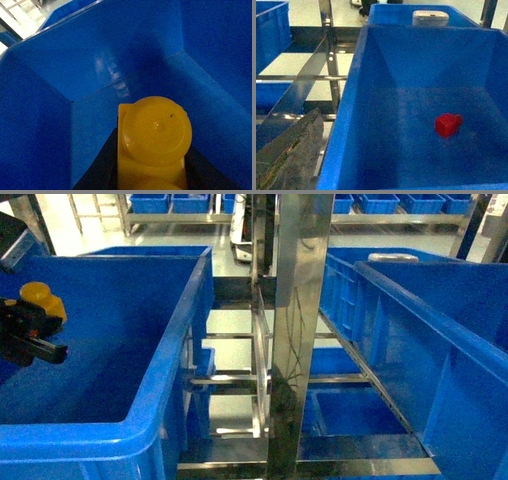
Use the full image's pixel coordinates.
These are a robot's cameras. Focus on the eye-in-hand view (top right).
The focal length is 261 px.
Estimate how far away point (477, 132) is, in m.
0.555
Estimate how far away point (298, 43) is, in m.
1.052
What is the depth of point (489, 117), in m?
0.602
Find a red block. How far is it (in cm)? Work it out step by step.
Pixel: (448, 123)
Endpoints: (436, 130), (461, 117)
Size in the image = sqrt((461 - 436)**2 + (130 - 117)**2) = 28 px
Physical size ~ 5.9 cm
Depth = focal length * physical size / size in the image = 261 * 5.9 / 28 = 55.0 cm
